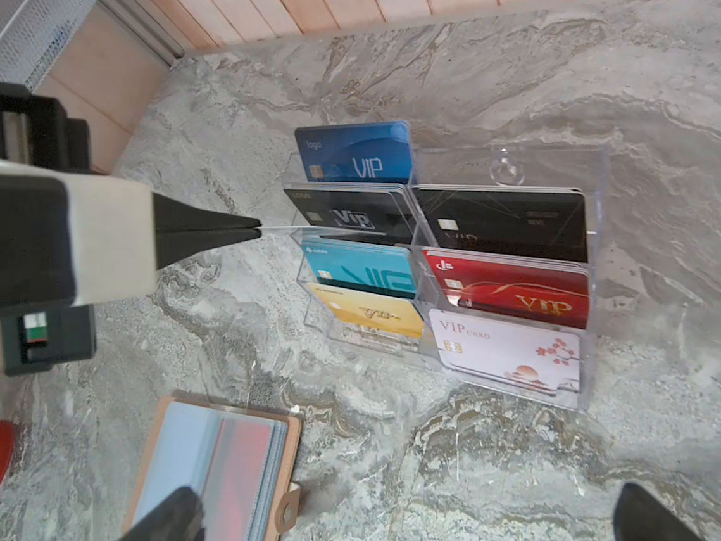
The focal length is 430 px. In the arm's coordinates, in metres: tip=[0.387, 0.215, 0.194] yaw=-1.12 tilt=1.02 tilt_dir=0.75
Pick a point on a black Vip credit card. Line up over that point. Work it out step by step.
Black Vip credit card: at (508, 222)
Spot straight below the gripper: (540, 506)
Gap right in the image ≈ 0.016 m (measured in the arm's xy plane; from this camera angle, the point appears left of the landing spot)
Gap up in the image ≈ 0.125 m
Image right, in the arm's axes = (cos(yaw), sin(yaw)) = (cos(-1.12), sin(-1.12)) = (0.436, -0.900)
Image up, in the arm's axes = (-sin(yaw), cos(yaw)) = (0.900, 0.436)
Move = gap right × image right + gap up × image up = 0.016 × (0.436, -0.900) + 0.125 × (0.900, 0.436) = (0.119, 0.040) m
Goal = tip + move = (0.387, 0.215) + (0.119, 0.040) = (0.506, 0.255) m
Length of the move = √(0.119² + 0.040²) = 0.126 m
Lined up before the move (within 0.02 m)? 0.126 ≥ 0.02, so no
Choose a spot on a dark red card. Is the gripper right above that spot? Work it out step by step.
Dark red card: at (533, 293)
Spot straight below the gripper: (540, 506)
Gap right in the image ≈ 0.020 m
Gap up in the image ≈ 0.095 m
Image right, in the arm's axes = (cos(yaw), sin(yaw)) = (cos(-1.12), sin(-1.12)) = (0.436, -0.900)
Image up, in the arm's axes = (-sin(yaw), cos(yaw)) = (0.900, 0.436)
Move = gap right × image right + gap up × image up = 0.020 × (0.436, -0.900) + 0.095 × (0.900, 0.436) = (0.094, 0.023) m
Goal = tip + move = (0.387, 0.215) + (0.094, 0.023) = (0.481, 0.238) m
Length of the move = √(0.094² + 0.023²) = 0.097 m
Lined up (within 0.02 m)? 0.097 ≥ 0.02, so no
